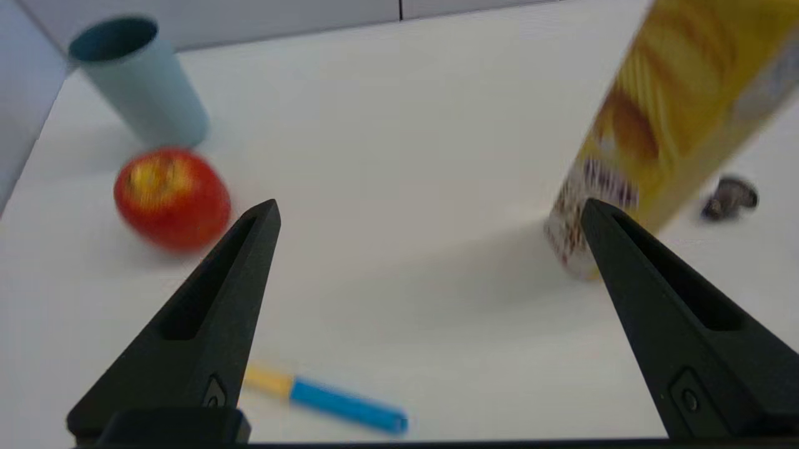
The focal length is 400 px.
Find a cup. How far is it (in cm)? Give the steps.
Pixel: (162, 100)
Endpoints: (114, 109), (176, 57)
Size in pixels = √((176 - 114)² + (109 - 57)²) = 81 px
Physical size ≈ 6.8 cm
Depth = focal length × physical size / size in pixels = 400 × 6.8 / 81 = 33.6 cm
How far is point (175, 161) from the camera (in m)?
0.30
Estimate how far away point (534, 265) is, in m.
0.32
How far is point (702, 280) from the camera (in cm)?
8.6
